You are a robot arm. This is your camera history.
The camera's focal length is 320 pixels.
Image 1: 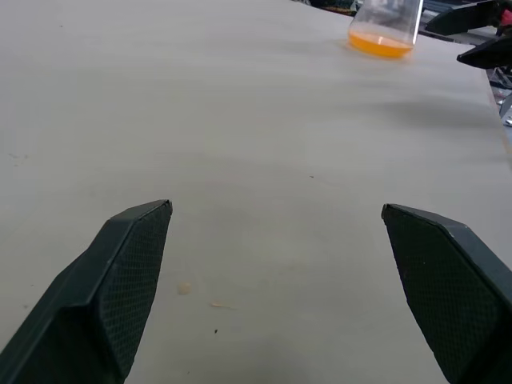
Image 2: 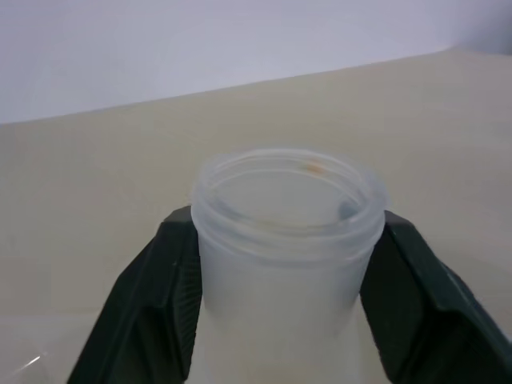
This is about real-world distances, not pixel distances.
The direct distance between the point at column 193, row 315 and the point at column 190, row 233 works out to 2 cm.
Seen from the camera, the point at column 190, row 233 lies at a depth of 7 cm.
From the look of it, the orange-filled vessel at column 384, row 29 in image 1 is 46 cm from the camera.
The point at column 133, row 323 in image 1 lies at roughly 7 cm from the camera.
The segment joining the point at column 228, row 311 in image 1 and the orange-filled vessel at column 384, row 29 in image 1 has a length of 48 cm.
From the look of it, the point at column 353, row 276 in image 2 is 7 cm from the camera.
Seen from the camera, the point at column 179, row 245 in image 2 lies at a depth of 7 cm.
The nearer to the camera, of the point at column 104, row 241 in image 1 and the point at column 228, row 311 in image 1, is the point at column 104, row 241 in image 1.
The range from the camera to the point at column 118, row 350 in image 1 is 6 cm.
